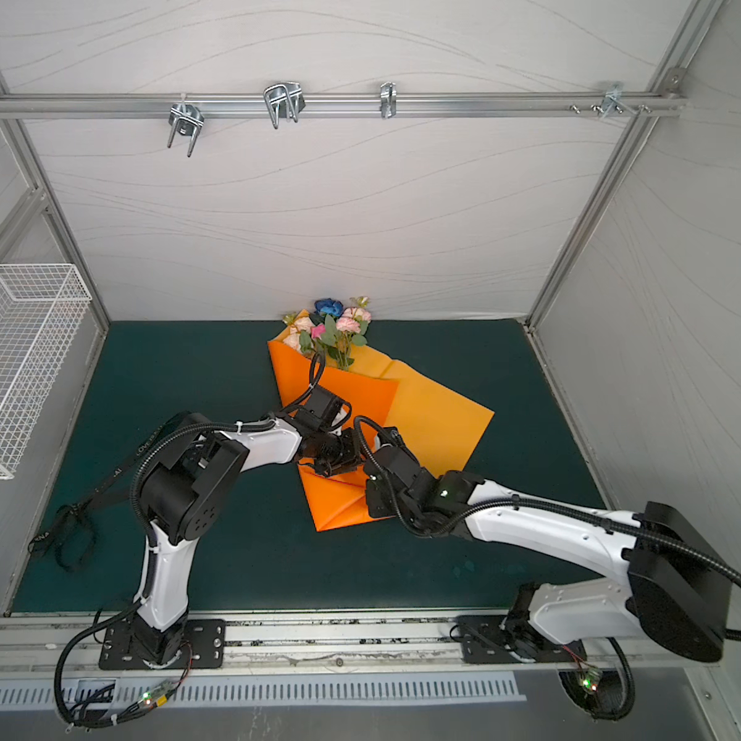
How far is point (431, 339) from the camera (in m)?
1.207
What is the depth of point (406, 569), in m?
0.829
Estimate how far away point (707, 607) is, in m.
0.433
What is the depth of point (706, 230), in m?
0.753
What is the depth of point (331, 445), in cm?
84.7
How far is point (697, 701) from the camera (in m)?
0.713
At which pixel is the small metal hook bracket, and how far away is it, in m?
(388, 106), 0.798 m
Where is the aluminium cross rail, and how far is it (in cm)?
(3, 105), 80.2 cm
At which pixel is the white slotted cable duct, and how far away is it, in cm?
(220, 690), 71.3 cm
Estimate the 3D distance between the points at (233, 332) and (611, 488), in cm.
96.6
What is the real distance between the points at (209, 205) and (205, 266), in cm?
16.0
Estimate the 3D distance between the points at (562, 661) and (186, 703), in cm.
60.7
